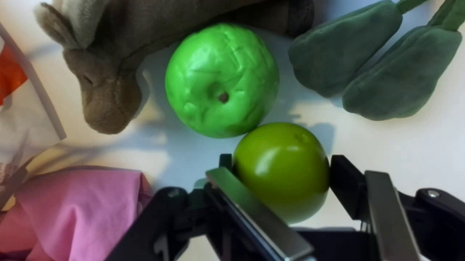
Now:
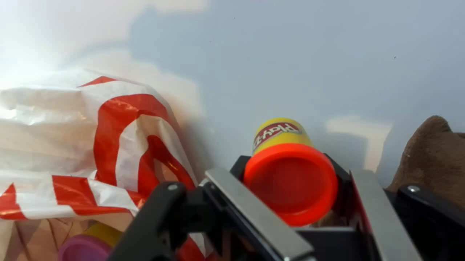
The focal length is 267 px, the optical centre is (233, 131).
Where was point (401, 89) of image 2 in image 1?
out of view
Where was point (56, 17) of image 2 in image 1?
out of view
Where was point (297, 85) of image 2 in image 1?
out of view
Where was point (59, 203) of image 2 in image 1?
out of view
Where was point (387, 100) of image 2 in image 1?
out of view
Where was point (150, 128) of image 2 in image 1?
out of view
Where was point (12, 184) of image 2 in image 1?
out of view
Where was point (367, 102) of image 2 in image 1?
out of view
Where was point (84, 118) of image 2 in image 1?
out of view
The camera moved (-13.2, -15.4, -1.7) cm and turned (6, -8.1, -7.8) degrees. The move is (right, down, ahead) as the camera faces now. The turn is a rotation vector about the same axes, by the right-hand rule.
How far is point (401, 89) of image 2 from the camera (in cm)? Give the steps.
In image 1: out of view, so can't triangulate
Depth ≈ 20.0 cm
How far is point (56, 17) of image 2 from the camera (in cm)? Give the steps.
In image 1: out of view, so can't triangulate
Depth ≈ 21.7 cm
